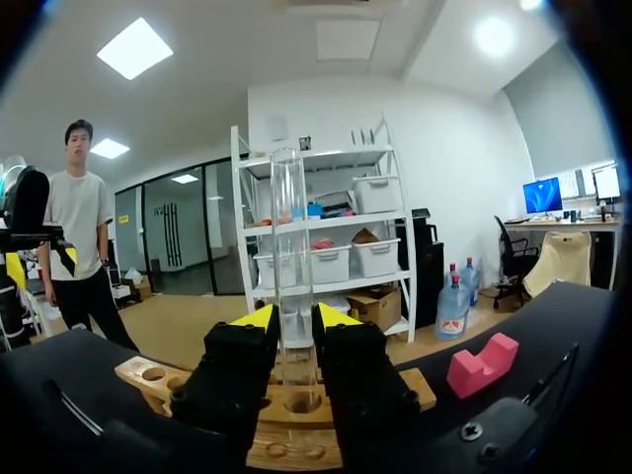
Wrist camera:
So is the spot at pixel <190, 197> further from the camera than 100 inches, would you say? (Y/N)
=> Y
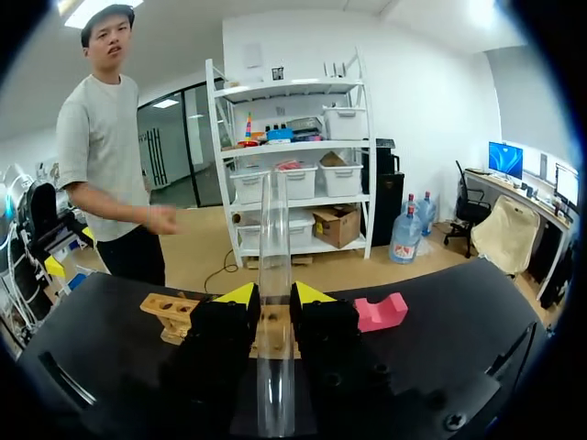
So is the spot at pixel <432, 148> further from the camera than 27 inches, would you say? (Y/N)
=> Y
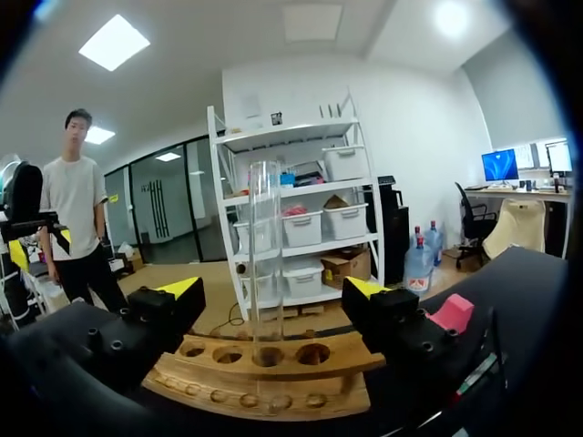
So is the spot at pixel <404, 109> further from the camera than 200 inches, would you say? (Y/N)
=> N
